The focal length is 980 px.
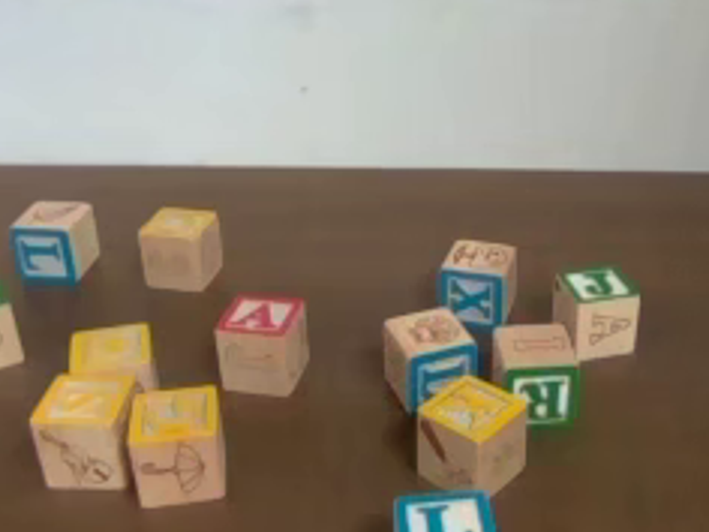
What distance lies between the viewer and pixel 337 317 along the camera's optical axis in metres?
0.47

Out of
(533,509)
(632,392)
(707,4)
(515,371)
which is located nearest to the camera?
(533,509)

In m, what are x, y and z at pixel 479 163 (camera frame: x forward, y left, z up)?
(0.630, -0.083, 0.066)

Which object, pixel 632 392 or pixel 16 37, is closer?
pixel 632 392

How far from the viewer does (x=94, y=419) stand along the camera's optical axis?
36.2 cm

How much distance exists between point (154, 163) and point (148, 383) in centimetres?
28.1

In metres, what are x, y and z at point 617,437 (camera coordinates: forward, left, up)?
(0.383, -0.107, -0.069)

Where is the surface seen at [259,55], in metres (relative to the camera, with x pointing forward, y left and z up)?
(0.611, 0.056, 0.129)

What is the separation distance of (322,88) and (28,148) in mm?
196

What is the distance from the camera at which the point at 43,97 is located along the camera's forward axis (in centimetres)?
63.7

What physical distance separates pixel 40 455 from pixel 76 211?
183mm

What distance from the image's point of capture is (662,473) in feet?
1.19

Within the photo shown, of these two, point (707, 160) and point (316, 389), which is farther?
point (707, 160)

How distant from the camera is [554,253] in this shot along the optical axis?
0.53 meters

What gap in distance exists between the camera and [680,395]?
40.6 centimetres

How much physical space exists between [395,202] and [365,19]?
4.41 inches

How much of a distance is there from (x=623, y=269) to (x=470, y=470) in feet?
0.67

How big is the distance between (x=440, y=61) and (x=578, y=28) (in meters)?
0.09

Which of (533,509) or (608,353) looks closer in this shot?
(533,509)

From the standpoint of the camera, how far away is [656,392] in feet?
1.34

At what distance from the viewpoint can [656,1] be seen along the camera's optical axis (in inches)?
22.37

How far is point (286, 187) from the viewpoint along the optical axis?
612 mm

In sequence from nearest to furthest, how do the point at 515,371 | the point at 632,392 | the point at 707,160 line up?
the point at 515,371 → the point at 632,392 → the point at 707,160
